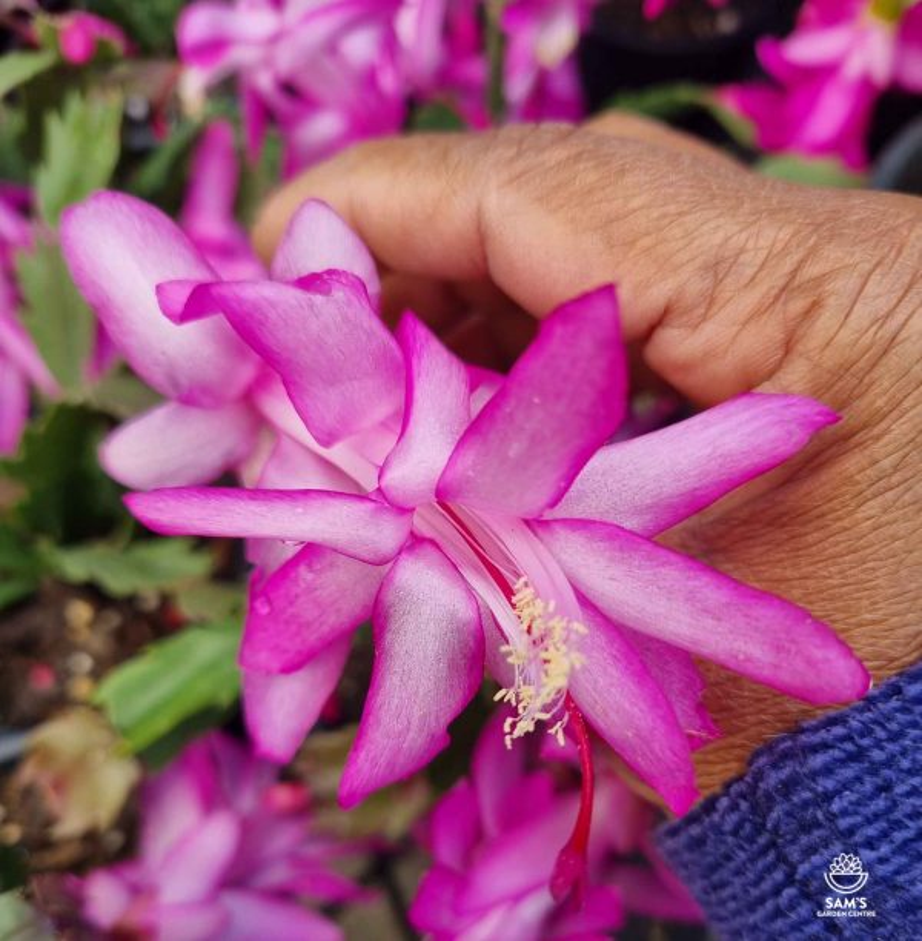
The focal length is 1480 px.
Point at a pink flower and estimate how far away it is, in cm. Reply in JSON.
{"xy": [458, 514], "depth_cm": 14.8}
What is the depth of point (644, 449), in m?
0.144
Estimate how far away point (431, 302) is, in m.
0.231
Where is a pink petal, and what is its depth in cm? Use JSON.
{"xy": [706, 612], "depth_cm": 13.8}
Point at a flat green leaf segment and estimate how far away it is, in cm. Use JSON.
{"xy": [129, 565], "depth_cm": 21.3}
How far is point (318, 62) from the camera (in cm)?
23.4
